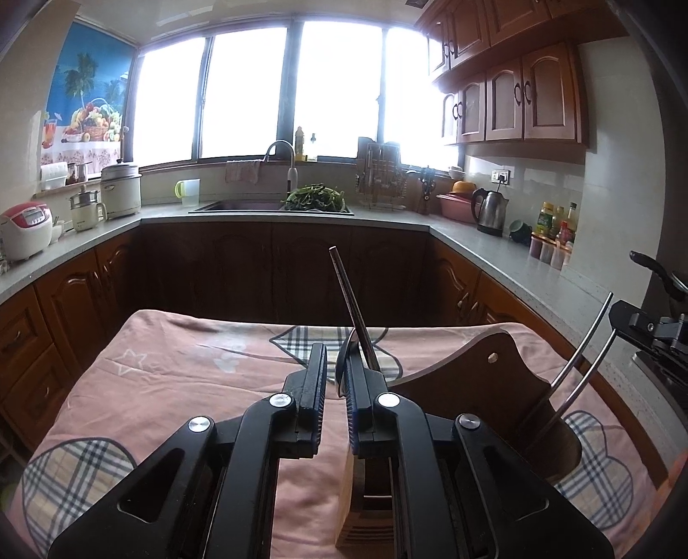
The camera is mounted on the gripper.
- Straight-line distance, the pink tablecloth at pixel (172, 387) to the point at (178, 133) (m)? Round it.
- Roughly 2.0 m in a straight line.
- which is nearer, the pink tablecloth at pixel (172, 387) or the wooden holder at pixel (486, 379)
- The wooden holder is closer.
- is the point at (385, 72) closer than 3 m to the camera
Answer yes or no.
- yes
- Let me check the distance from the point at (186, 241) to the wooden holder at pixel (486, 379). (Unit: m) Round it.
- roughly 1.3 m
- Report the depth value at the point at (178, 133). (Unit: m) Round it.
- That's 1.5 m.
